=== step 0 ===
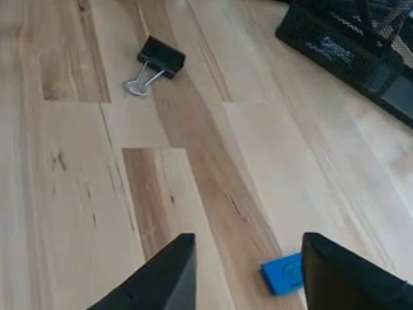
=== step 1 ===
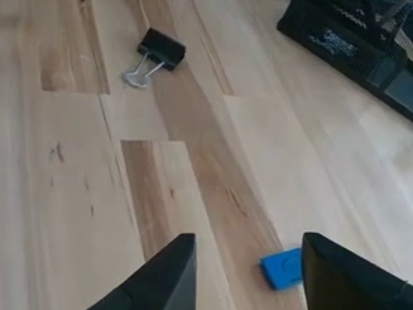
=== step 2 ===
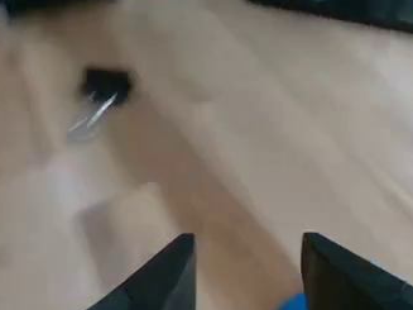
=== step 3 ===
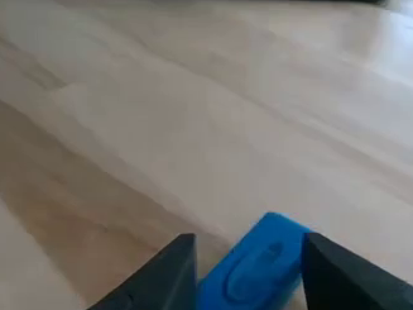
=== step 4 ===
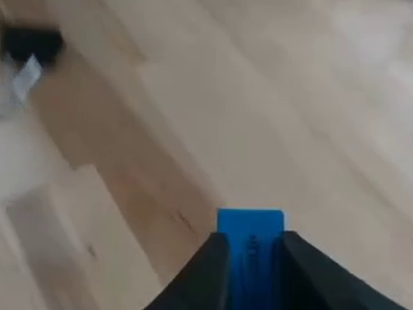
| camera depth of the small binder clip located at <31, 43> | 22.8 cm |
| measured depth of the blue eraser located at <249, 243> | 9.9 cm |
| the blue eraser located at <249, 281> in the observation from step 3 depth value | 10.2 cm |
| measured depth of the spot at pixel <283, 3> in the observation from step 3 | 28.1 cm |
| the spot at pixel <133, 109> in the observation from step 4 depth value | 21.9 cm |
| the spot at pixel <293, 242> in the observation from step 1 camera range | 25.7 cm |
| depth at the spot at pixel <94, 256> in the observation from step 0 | 21.1 cm |
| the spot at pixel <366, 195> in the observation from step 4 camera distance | 19.7 cm |
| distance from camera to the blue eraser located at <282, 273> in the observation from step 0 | 23.6 cm |
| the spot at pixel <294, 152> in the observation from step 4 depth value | 20.9 cm |
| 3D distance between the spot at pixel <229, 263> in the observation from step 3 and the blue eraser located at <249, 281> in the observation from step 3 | 0.7 cm |
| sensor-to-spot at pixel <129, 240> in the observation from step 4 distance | 17.8 cm |
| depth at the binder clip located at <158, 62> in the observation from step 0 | 31.7 cm |
